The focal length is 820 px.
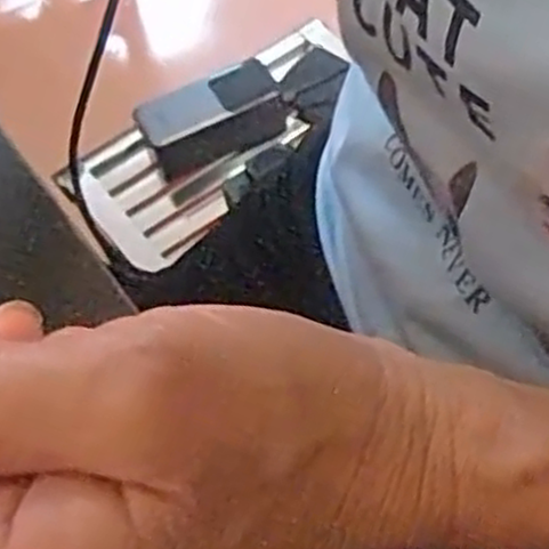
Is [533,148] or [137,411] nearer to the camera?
[137,411]

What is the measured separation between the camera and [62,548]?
132 millimetres

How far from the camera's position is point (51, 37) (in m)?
1.555

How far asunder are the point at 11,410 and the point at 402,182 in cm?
20.0

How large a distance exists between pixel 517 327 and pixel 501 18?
4.37 inches

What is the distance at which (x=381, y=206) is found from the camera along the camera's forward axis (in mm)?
321

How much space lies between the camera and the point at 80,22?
1.575m

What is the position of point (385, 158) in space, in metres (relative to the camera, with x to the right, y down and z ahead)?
(0.042, -0.043, 0.314)

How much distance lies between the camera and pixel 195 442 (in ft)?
0.446

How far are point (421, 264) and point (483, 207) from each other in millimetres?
57

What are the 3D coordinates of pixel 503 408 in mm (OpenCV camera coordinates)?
(45, 26, 157)

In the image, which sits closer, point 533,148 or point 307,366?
point 307,366

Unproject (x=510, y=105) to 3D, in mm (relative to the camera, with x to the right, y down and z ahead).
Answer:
(58, -41, 202)

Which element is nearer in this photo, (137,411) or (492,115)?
(137,411)

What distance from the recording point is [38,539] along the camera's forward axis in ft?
0.434

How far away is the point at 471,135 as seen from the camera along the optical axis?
23.1 centimetres

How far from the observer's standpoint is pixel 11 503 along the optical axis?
13.9cm

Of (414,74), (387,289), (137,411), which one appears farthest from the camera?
(387,289)

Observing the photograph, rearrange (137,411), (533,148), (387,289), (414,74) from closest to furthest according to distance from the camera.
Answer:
1. (137,411)
2. (533,148)
3. (414,74)
4. (387,289)

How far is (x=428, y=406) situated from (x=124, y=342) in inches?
2.26

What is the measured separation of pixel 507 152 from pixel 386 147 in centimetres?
9.9

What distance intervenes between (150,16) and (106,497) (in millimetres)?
1606

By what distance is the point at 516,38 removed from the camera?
19.0cm
